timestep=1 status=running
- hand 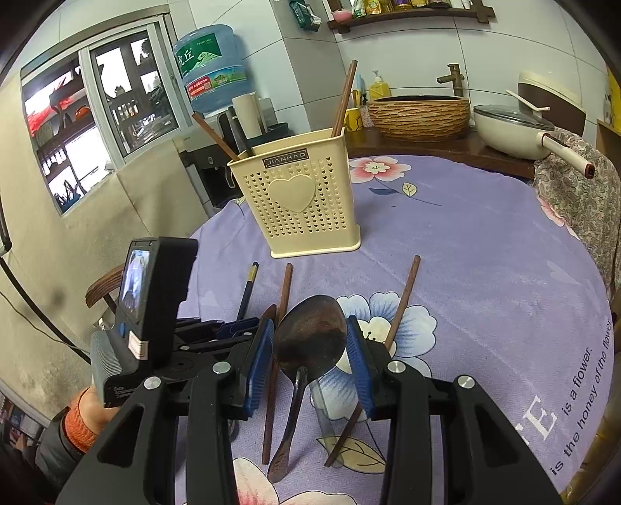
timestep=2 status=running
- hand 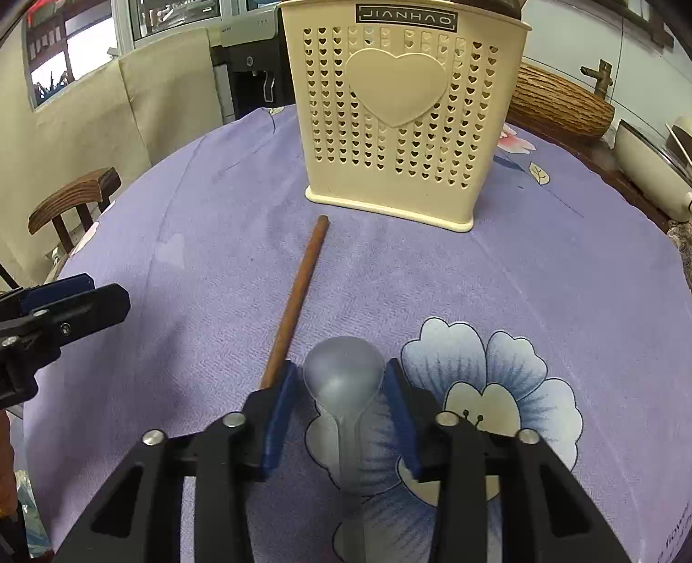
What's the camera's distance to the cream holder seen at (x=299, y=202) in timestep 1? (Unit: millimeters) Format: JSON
{"result_mm": 284}

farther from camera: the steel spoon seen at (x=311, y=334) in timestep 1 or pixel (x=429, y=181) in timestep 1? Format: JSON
{"result": "pixel (x=429, y=181) in timestep 1"}

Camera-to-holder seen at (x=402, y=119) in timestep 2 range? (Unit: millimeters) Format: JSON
{"result_mm": 144}

